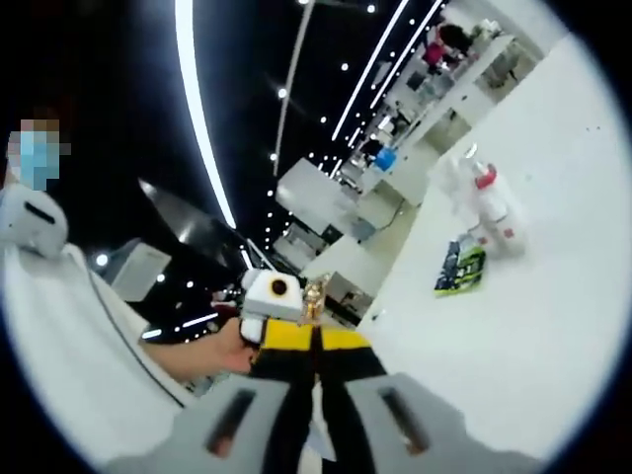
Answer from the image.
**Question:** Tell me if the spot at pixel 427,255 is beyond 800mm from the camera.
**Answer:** no

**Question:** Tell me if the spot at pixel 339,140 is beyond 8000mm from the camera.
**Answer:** no

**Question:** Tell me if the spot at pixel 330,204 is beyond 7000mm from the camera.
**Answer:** no

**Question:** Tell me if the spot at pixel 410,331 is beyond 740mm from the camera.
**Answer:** no

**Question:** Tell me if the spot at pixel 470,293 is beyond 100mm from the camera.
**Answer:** yes

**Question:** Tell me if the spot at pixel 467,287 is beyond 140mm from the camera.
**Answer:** yes

